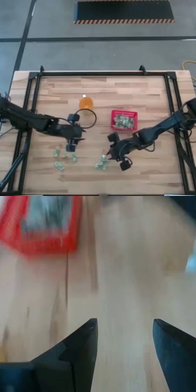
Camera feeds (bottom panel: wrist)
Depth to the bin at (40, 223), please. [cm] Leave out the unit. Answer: 26.0
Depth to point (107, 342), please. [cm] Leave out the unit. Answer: 20.4
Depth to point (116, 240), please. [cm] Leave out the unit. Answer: 26.5
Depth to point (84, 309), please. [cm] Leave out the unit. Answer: 22.8
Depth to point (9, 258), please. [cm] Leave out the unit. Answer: 29.5
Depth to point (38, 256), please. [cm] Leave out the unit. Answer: 28.2
